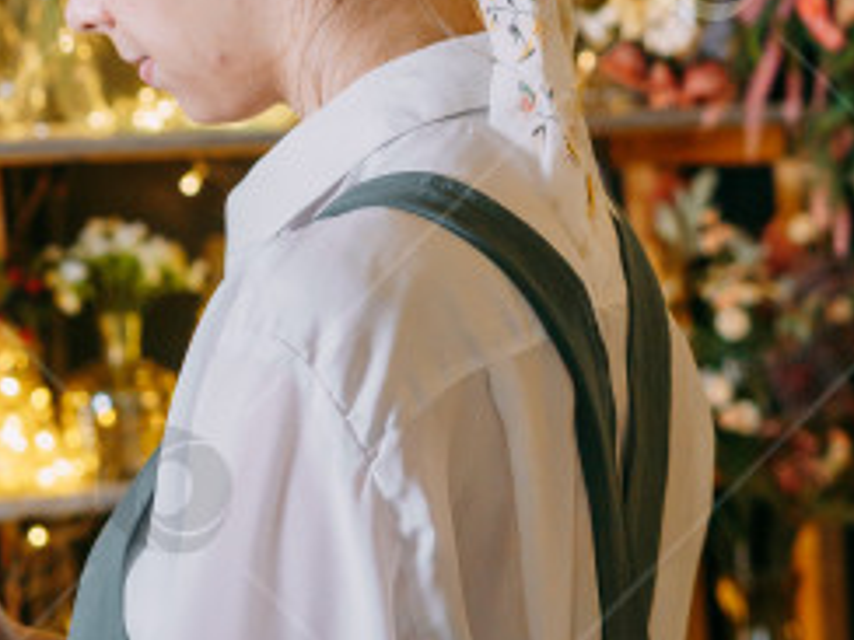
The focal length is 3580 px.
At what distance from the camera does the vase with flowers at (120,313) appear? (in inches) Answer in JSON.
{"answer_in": 102.6}
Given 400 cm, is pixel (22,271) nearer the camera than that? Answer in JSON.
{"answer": true}
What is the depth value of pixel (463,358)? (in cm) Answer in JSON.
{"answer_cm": 141.1}
